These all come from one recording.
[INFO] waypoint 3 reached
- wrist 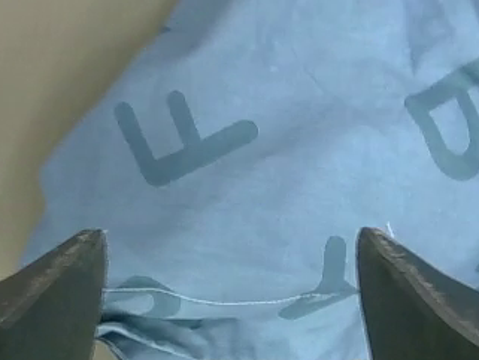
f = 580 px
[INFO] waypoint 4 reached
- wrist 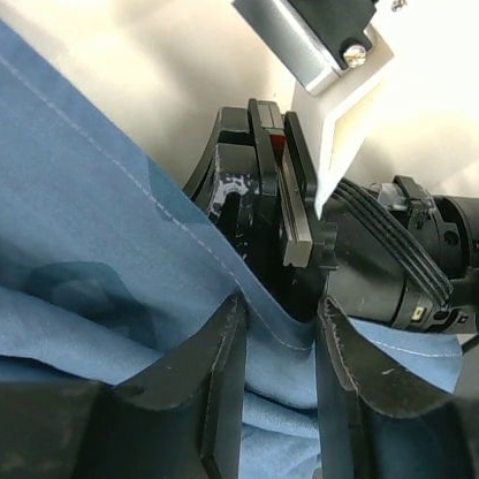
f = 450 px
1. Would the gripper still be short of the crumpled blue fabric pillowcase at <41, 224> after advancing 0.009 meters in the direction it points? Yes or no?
Yes
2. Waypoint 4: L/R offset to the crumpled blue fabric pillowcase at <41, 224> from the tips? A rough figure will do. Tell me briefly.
Approximately 0.08 meters left.
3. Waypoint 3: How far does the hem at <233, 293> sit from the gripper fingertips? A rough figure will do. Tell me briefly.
My estimate: 0.10 meters.
